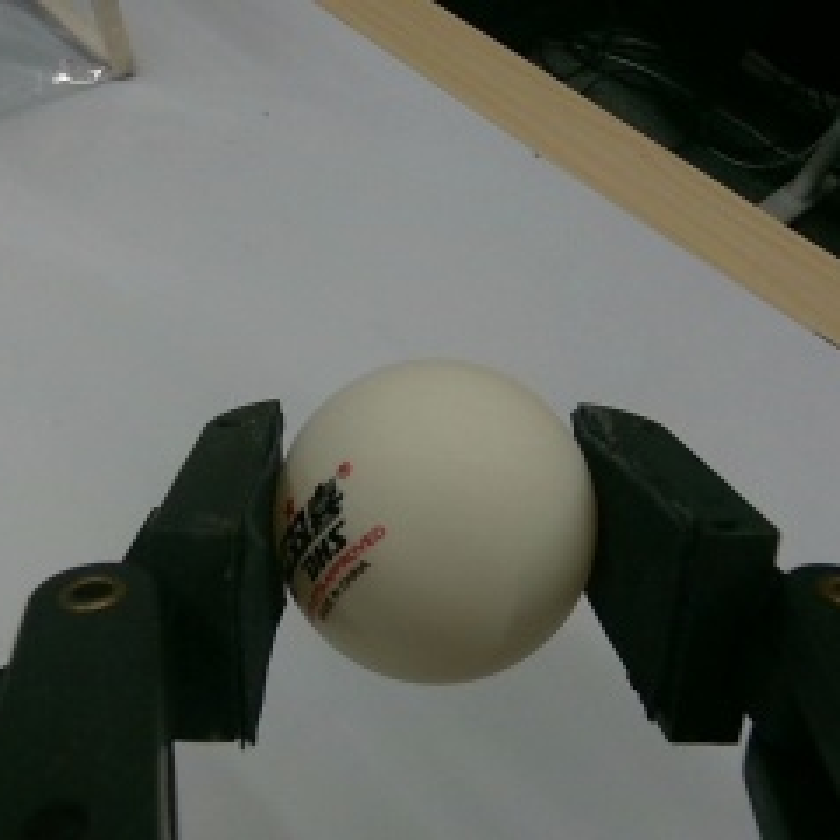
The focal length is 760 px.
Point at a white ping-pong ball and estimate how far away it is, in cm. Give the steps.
Location: (435, 488)
Endpoints: (435, 362), (435, 680)
Size in pixels = 680 - 362 = 318 px
Real size: about 3.6 cm
Depth = focal length * real size / size in pixels = 760 * 3.6 / 318 = 8.6 cm
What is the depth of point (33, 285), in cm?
24.9
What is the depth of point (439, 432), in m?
0.083
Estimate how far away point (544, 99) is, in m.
0.405
